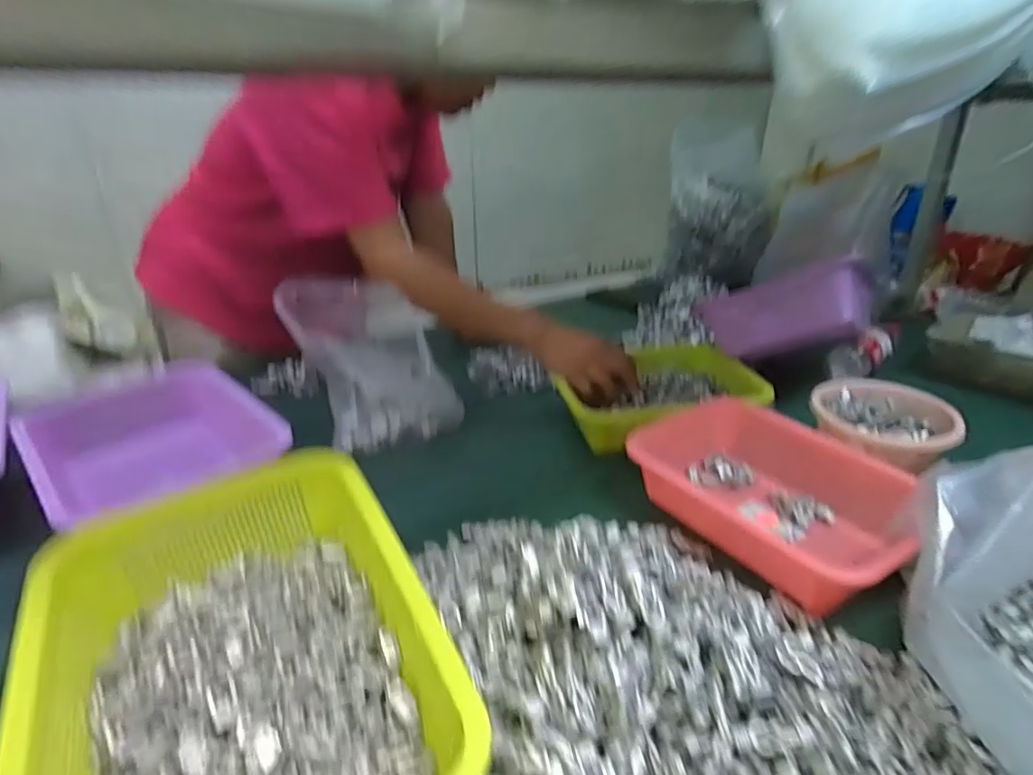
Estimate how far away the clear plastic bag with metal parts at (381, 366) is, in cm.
76.6
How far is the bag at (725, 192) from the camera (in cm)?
124.2
